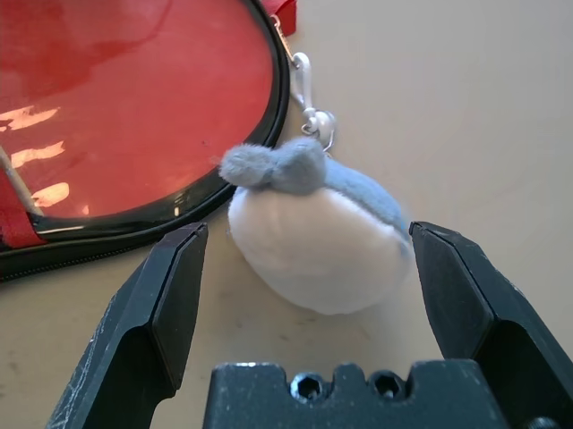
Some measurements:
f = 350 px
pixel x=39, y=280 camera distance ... 169 millimetres
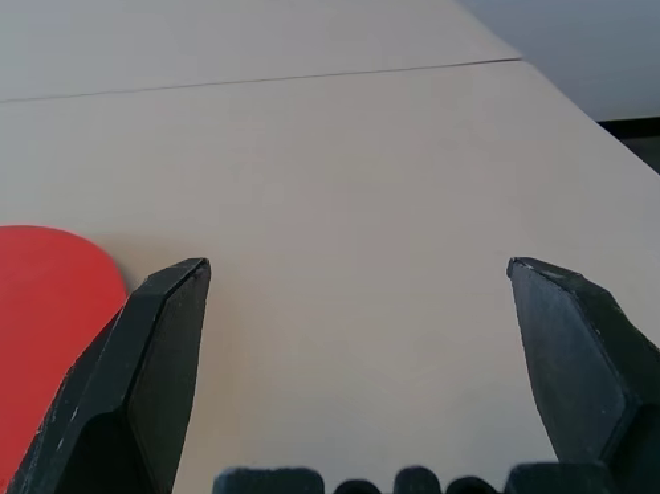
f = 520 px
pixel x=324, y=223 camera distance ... 287 millimetres
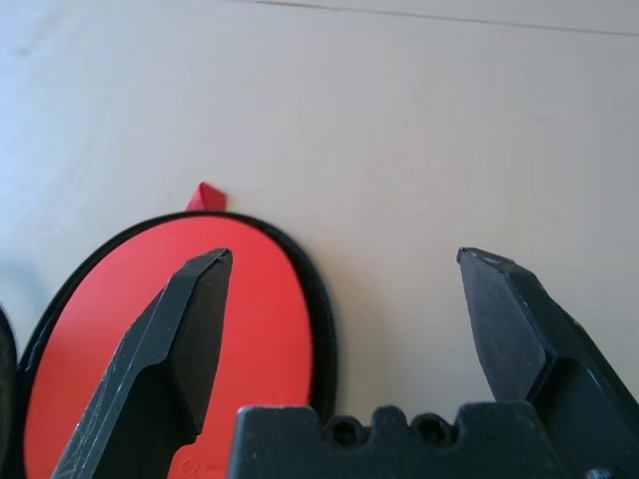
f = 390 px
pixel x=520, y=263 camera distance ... 219 millimetres
